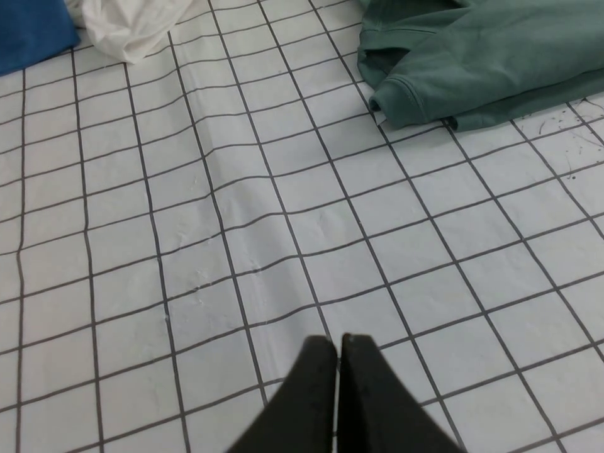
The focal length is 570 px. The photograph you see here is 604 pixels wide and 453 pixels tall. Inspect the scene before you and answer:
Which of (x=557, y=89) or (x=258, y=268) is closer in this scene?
(x=258, y=268)

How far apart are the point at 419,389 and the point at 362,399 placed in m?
0.24

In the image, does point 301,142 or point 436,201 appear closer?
point 436,201

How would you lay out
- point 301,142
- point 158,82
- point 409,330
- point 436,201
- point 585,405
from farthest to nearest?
point 158,82 → point 301,142 → point 436,201 → point 409,330 → point 585,405

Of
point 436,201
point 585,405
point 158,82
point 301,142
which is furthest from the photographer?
point 158,82

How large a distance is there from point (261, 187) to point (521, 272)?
19.1cm

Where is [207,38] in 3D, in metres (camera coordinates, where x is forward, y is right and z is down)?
(0.549, -0.090, -0.179)

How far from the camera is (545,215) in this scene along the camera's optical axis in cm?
37.9

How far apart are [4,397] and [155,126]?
0.781 feet

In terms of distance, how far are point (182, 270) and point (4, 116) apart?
0.834 ft

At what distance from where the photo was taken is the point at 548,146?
1.362ft

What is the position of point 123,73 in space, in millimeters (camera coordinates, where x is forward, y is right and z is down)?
(534, -164, -141)

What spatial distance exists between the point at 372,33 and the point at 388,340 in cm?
28.0

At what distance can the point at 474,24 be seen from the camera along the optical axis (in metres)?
0.46

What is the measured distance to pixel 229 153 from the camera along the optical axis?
447mm

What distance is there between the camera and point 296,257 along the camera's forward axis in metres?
0.38

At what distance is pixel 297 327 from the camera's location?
1.153 feet

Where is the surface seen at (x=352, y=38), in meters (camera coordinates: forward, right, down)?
(0.524, 0.047, -0.173)

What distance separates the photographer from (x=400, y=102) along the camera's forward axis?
16.49 inches

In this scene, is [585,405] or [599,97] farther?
[599,97]

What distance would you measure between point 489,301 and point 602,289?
69mm

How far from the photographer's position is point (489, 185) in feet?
1.31

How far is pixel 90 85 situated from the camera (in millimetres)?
529
